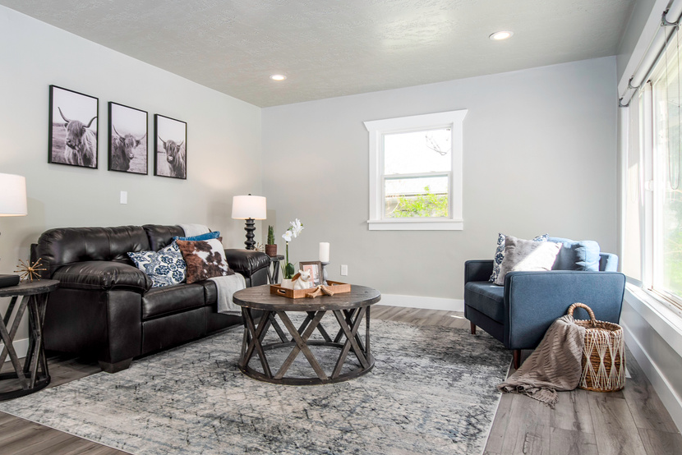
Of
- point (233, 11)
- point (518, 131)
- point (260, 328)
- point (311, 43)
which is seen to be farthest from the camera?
point (518, 131)

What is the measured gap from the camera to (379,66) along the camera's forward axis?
4361 mm

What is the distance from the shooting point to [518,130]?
4561 mm

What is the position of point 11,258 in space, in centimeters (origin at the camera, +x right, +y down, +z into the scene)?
(-227, 21, 305)

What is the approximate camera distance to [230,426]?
1.99m

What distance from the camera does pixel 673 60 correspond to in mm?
2616

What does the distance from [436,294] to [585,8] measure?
283 cm

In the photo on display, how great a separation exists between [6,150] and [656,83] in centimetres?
437

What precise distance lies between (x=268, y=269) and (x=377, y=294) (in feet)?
5.78

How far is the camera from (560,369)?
102 inches

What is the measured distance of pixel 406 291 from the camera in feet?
16.6

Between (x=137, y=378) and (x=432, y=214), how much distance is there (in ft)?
11.1

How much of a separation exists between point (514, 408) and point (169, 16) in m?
3.33

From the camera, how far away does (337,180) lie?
213 inches

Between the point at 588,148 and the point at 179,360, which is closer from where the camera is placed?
the point at 179,360

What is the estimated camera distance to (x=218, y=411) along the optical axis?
2.15 metres

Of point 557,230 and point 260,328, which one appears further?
point 557,230

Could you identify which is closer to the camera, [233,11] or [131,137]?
[233,11]

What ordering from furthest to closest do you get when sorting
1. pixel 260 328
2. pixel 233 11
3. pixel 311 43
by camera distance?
pixel 311 43 → pixel 233 11 → pixel 260 328

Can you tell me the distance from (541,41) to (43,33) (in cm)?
385

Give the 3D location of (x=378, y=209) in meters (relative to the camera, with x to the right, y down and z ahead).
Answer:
(0.42, -0.20, 5.19)

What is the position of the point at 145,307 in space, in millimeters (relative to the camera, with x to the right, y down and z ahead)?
(-1255, 513, 2853)

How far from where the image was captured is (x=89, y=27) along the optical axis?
340 cm
